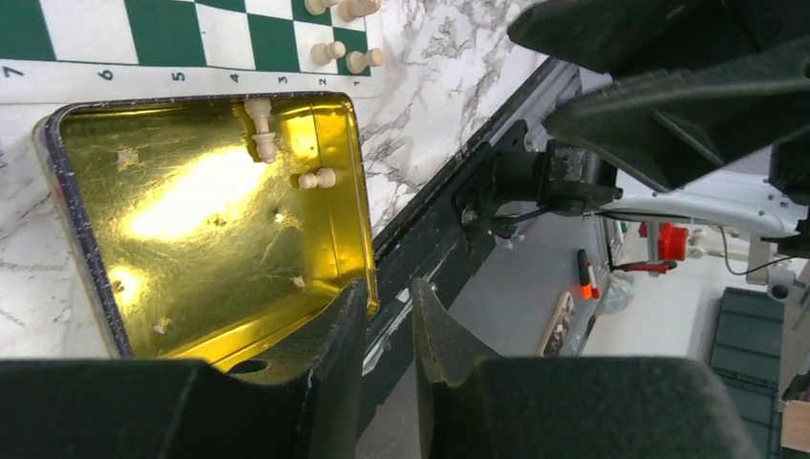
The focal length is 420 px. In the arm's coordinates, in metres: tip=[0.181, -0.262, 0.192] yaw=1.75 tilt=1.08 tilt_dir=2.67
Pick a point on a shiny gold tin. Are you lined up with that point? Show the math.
Shiny gold tin: at (221, 252)
Spot straight below the gripper: (191, 246)
Gap right in the image ≈ 0.019 m
Gap up in the image ≈ -0.006 m
Image right, in the arm's axes = (cos(yaw), sin(yaw)) = (cos(1.75), sin(1.75)) = (-0.178, 0.984)
Image up, in the arm's axes = (-sin(yaw), cos(yaw)) = (-0.984, -0.178)
Move = gap right * image right + gap up * image up = 0.019 * (-0.178, 0.984) + (-0.006) * (-0.984, -0.178) = (0.003, 0.020) m
New position = tip + move = (0.181, -0.262) + (0.003, 0.020) = (0.184, -0.242) m
Distance to move = sqrt(0.003^2 + 0.020^2) = 0.02022 m
Lined up (within 0.02 m)? 0.02022 >= 0.02, so no
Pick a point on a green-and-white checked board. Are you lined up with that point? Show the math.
Green-and-white checked board: at (88, 50)
Spot straight below the gripper: (191, 246)
Gap right in the image ≈ -0.047 m
Gap up in the image ≈ 0.109 m
Image right, in the arm's axes = (cos(yaw), sin(yaw)) = (cos(1.75), sin(1.75)) = (-0.178, 0.984)
Image up, in the arm's axes = (-sin(yaw), cos(yaw)) = (-0.984, -0.178)
Move = gap right * image right + gap up * image up = -0.047 * (-0.178, 0.984) + 0.109 * (-0.984, -0.178) = (-0.099, -0.066) m
New position = tip + move = (0.181, -0.262) + (-0.099, -0.066) = (0.082, -0.328) m
Distance to move = sqrt((-0.099)^2 + (-0.066)^2) = 0.119 m
Lined up (within 0.02 m)? 0.119 >= 0.02, so no
